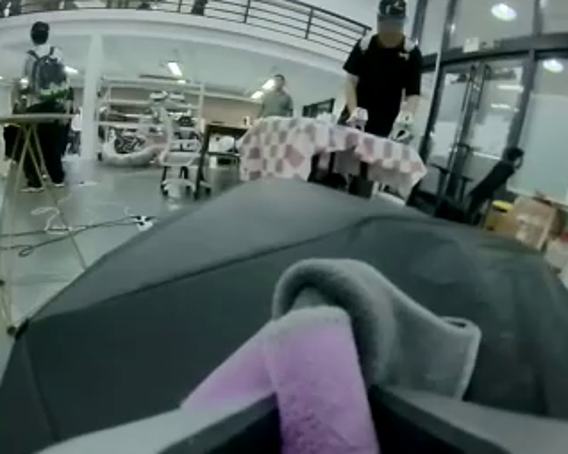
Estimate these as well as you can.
(1) Which has more distance from the camera: the spot at pixel (497, 138) or the cloth at (333, 419)?
Solution: The spot at pixel (497, 138)
(2) Which has more distance from the camera: the spot at pixel (493, 29) or the spot at pixel (284, 363)?
Solution: The spot at pixel (493, 29)
(3) Which has more distance from the camera: the spot at pixel (456, 102) or the spot at pixel (545, 174)?
Solution: The spot at pixel (456, 102)
(4) Which has more distance from the camera: the spot at pixel (127, 183) or the spot at pixel (451, 126)?
Solution: The spot at pixel (451, 126)
